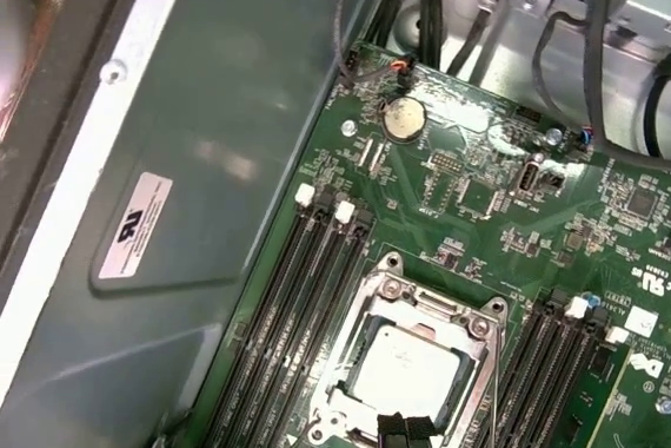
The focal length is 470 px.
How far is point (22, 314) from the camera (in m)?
0.086
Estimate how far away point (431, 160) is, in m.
0.231
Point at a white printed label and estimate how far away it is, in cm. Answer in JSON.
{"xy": [137, 224], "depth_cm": 12.5}
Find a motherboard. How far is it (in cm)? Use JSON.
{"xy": [464, 270], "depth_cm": 22.9}
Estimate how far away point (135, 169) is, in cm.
11.5
